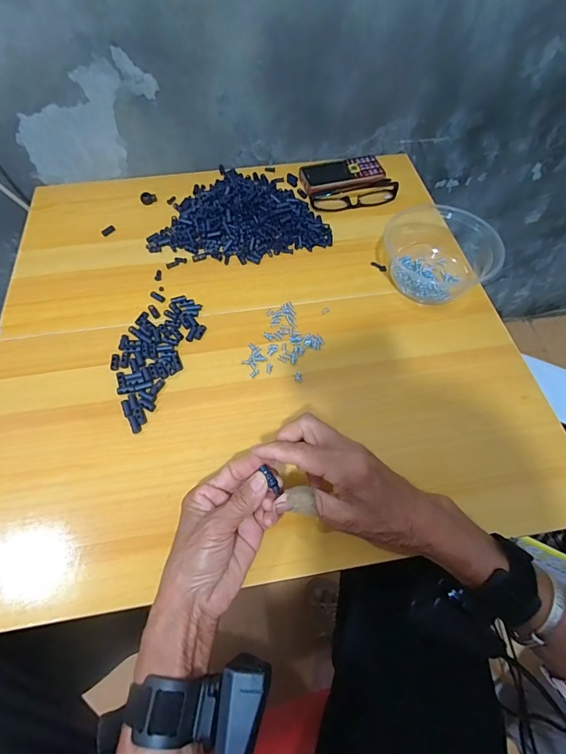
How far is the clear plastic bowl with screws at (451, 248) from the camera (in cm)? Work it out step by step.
Opposite edges: (386, 254), (505, 254)
Actual span parallel to the image plane ≈ 15.0 cm
Apparent span = 505 − 386 = 119 px
Focal length ≈ 390 px
Depth = focal length × actual span / apparent span = 390 × 15.0 / 119 = 49.2 cm
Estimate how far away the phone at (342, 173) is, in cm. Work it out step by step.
Opposite edges: (300, 182), (383, 169)
Actual span parallel to the image plane ≈ 12.9 cm
Apparent span = √((383 − 300)² + (182 − 169)²) = 84 px
Depth = focal length × actual span / apparent span = 390 × 12.9 / 84 = 59.9 cm
